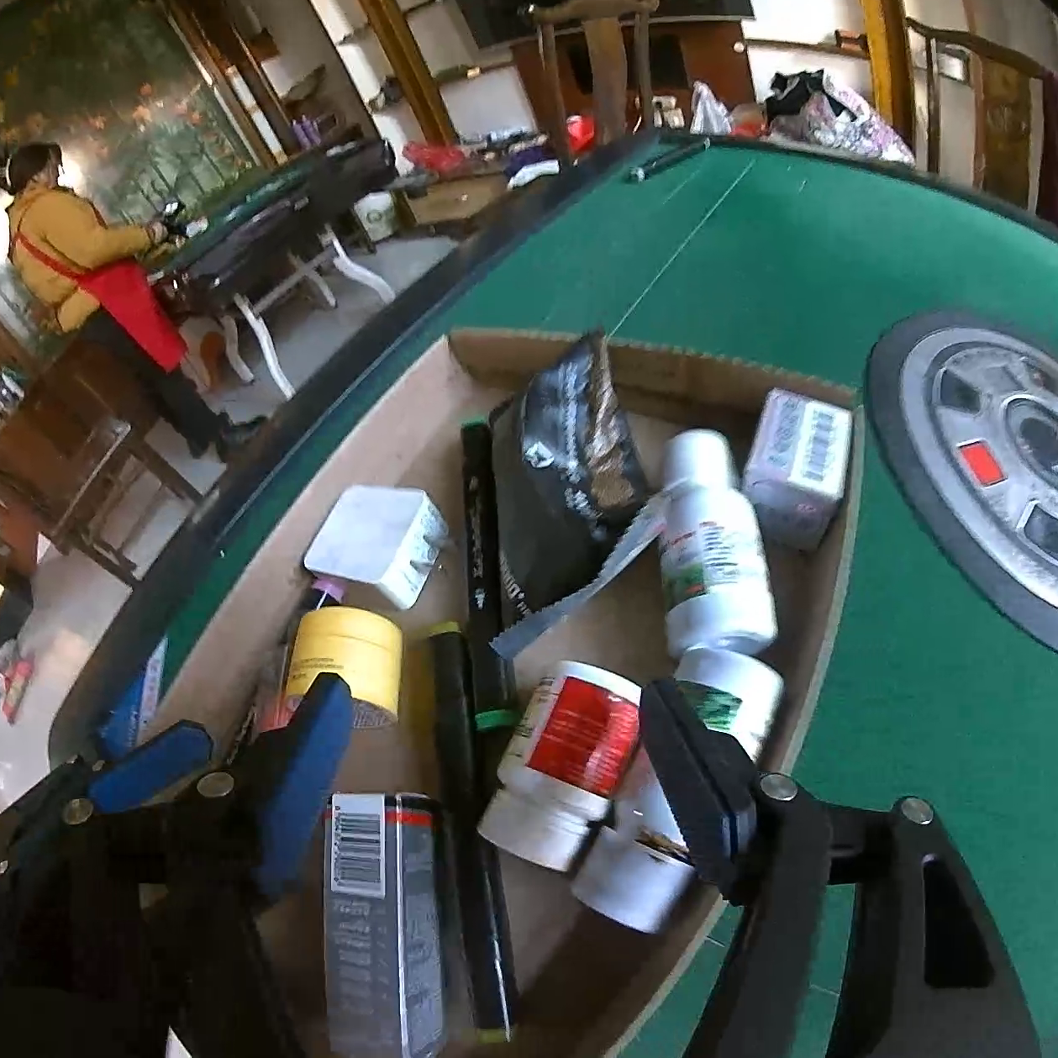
<question>Is the black pouch too wide to go between the gripper's fingers at their full opening of 0.035 m?
a: No
b: Yes</question>
<answer>b</answer>
<question>is the cardboard box at x=587, y=976 down or up from the yellow roll in the photo? choose one
a: up
b: down</question>
<answer>b</answer>
<question>Which way across the photo must the black pouch be dragged so that it reaches the yellow roll? Choose right or left.
a: right
b: left</question>
<answer>b</answer>
<question>Moving the yellow roll toward the cardboard box at x=587, y=976: is that a move to the left or to the right in this view?
a: right
b: left</question>
<answer>a</answer>
<question>In the image, going from the cardboard box at x=587, y=976 to the black pouch, is the direction up or down?
a: down
b: up</question>
<answer>b</answer>
